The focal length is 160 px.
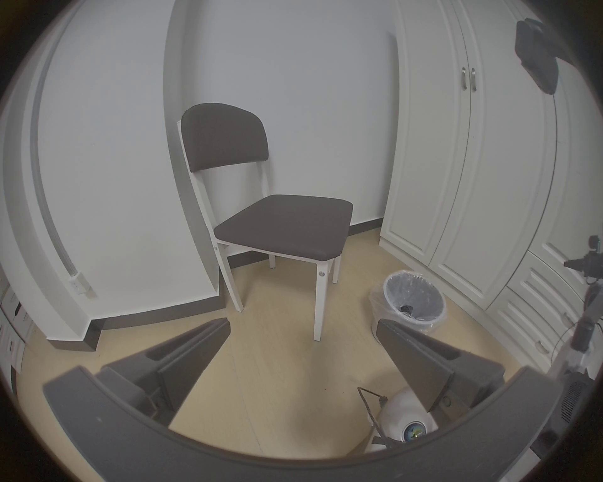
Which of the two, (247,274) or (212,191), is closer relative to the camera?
(212,191)

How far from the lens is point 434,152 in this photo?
0.579 metres

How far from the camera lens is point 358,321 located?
639mm

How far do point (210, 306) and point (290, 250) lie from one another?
1.828 ft

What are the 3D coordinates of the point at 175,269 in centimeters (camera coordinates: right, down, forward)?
(-48.4, 10.6, 52.2)

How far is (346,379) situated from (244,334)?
1.408ft

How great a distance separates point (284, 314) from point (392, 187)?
0.935m

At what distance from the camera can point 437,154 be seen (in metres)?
0.567

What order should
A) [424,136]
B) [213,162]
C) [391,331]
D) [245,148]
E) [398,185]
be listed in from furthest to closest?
[398,185] > [424,136] > [245,148] > [213,162] > [391,331]

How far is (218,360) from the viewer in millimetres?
488

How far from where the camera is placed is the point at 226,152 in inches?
17.20

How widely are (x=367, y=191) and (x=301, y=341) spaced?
1.042m

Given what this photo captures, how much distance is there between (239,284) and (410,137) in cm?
121.9

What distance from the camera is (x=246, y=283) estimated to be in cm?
84.3

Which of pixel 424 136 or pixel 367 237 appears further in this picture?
pixel 367 237

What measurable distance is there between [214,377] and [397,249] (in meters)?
1.178

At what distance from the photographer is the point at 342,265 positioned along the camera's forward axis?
96.1 cm

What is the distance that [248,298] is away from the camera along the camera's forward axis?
75.4cm

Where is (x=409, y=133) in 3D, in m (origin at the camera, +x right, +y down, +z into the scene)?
(0.573, -0.576, 0.662)

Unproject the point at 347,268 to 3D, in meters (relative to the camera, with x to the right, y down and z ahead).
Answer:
(0.277, 0.158, 0.940)

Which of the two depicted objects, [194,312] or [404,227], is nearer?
[194,312]

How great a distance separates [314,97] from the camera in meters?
0.657

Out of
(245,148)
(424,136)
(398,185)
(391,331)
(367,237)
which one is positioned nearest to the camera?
(391,331)
